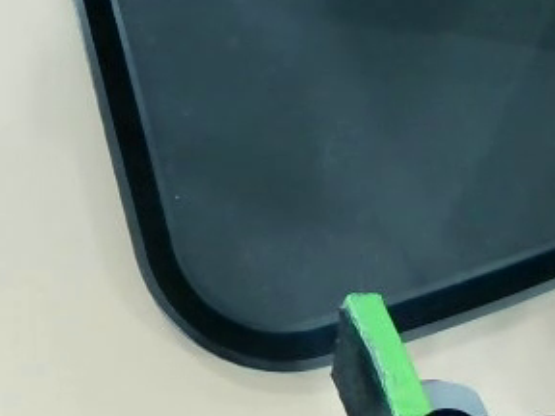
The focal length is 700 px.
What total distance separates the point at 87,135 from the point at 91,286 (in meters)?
0.062

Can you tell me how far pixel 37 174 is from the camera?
0.274 m

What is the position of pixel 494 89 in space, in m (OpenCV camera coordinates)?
(0.095, -0.049, 0.291)

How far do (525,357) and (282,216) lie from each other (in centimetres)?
12.4

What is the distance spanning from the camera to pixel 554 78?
29.4 centimetres

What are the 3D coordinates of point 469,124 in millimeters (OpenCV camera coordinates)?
(82, -34, 289)

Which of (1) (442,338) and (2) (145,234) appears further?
(1) (442,338)

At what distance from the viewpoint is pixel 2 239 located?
0.271 meters

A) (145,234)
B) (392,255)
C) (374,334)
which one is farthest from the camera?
(392,255)

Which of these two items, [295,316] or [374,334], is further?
[295,316]

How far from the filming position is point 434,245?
11.18 inches

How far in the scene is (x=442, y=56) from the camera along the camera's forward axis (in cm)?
29.0

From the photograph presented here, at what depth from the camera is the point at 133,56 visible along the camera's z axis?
0.277 metres

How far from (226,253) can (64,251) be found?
2.58 inches

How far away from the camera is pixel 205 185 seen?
0.277m

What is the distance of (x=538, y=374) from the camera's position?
0.289 meters

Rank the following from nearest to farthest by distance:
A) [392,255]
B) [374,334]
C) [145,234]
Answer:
[374,334] → [145,234] → [392,255]

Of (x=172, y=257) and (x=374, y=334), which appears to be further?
(x=172, y=257)

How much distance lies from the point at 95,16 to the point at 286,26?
0.079 meters

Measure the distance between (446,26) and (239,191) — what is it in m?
0.115

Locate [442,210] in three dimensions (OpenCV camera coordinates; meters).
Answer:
(0.069, 0.002, 0.285)

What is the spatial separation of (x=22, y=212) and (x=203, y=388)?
10.3cm

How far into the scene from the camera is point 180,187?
0.276 metres
